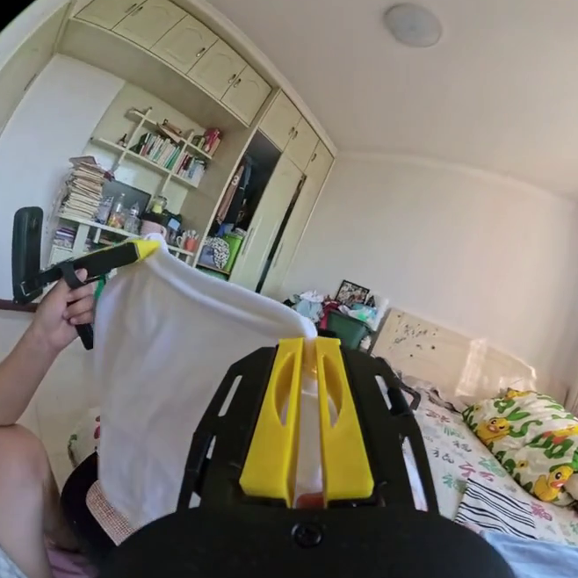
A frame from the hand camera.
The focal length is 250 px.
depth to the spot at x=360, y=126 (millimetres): 2843
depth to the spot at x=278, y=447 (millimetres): 61
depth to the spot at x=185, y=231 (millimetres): 2590
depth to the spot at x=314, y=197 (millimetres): 3646
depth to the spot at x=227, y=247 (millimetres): 2896
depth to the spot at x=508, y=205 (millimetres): 2185
